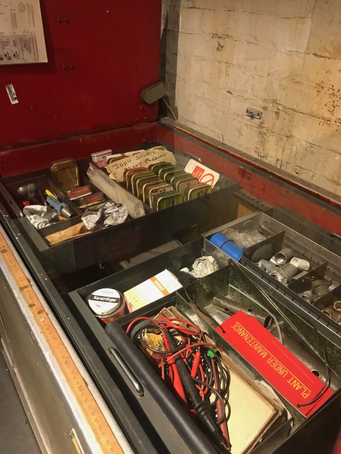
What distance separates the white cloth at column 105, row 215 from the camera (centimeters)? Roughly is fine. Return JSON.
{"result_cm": 138}
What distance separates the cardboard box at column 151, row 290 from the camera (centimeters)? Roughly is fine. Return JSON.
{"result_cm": 117}
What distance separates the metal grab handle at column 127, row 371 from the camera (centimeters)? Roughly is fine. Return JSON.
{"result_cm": 93}
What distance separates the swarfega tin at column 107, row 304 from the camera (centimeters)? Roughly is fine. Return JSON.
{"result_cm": 109}
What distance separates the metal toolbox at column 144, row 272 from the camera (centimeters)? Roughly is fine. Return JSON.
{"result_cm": 122}
